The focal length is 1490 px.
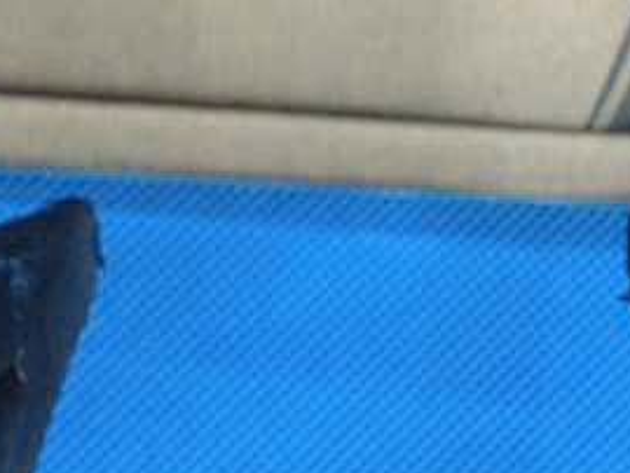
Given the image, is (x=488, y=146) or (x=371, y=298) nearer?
(x=488, y=146)

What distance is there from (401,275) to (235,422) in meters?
0.028

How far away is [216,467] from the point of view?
0.188 meters

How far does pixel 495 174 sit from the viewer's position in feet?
0.426

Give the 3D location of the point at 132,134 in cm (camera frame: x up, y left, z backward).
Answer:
(0.9, 1.6, -13.0)

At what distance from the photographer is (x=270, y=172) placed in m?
0.131

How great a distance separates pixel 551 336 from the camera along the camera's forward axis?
0.187 m

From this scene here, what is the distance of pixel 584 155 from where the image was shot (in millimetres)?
130

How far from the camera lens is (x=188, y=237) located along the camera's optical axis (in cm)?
18.7

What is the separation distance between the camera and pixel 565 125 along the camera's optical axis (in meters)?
0.131

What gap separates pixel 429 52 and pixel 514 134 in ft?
0.034

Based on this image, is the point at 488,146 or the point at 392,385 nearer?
the point at 488,146

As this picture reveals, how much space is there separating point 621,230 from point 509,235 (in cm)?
1.4

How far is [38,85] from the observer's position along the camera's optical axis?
0.428ft

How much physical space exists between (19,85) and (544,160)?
4.6 centimetres

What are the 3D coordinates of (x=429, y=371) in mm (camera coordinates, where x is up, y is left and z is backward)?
(-17, -14, -187)

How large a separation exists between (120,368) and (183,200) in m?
0.022

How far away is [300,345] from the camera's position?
187 millimetres

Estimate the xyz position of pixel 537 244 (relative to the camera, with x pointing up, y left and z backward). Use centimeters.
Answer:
(-0.1, -2.8, -18.7)
